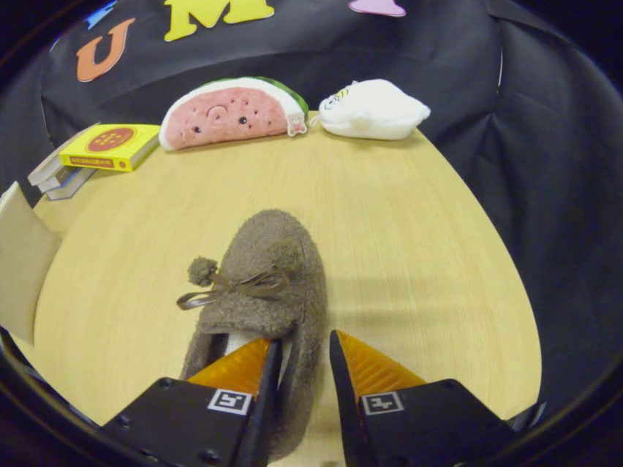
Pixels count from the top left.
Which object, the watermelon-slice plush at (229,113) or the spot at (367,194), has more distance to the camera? Given the watermelon-slice plush at (229,113) and the spot at (367,194), the farther one from the lens is the watermelon-slice plush at (229,113).
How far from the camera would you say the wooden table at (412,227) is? The estimated depth of the wooden table at (412,227) from the camera is 24.2 cm.
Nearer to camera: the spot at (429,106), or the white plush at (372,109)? Comparing how far the spot at (429,106) and the white plush at (372,109) are from the camera, the nearer is the white plush at (372,109).
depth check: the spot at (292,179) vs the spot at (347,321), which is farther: Of the spot at (292,179) and the spot at (347,321), the more remote from the camera is the spot at (292,179).
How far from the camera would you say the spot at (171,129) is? The depth at the spot at (171,129) is 36.3 cm.
